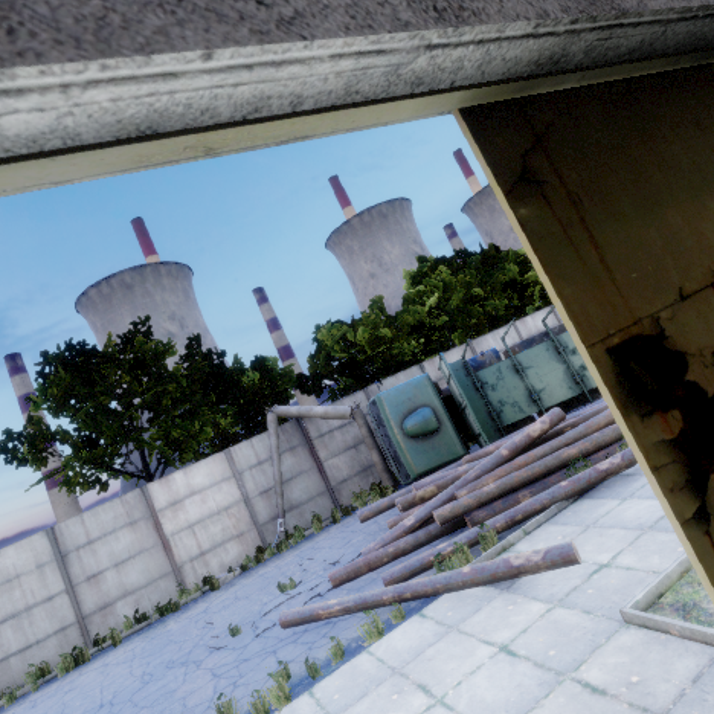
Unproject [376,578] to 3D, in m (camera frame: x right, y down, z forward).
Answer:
(0.34, 4.48, 10.03)

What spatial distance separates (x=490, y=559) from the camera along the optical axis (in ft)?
28.4

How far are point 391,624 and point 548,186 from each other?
8.03m

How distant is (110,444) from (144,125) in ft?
72.4

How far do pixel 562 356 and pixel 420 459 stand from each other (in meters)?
6.20

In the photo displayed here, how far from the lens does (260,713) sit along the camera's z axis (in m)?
6.70

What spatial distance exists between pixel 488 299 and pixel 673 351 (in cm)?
2625

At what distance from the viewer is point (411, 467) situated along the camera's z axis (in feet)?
49.3

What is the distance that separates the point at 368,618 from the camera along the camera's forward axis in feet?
27.6

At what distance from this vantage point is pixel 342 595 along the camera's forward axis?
32.4ft

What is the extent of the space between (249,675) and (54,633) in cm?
921

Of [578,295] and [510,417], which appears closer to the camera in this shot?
[578,295]

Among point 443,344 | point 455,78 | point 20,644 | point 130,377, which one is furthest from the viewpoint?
point 443,344

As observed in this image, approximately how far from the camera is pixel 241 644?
956cm

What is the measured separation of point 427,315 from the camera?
24264mm

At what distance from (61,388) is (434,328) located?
614 inches

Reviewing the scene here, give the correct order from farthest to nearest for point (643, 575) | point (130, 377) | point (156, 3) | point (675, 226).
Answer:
point (130, 377), point (643, 575), point (675, 226), point (156, 3)

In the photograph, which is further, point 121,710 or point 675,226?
point 121,710

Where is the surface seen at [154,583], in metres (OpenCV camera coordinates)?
(-6.38, 7.11, 14.93)

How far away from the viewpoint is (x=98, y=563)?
14.5m

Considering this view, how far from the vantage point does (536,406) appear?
55.2ft

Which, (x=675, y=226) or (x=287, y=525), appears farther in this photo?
(x=287, y=525)

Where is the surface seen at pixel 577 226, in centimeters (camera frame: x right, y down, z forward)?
(56, -34, 131)
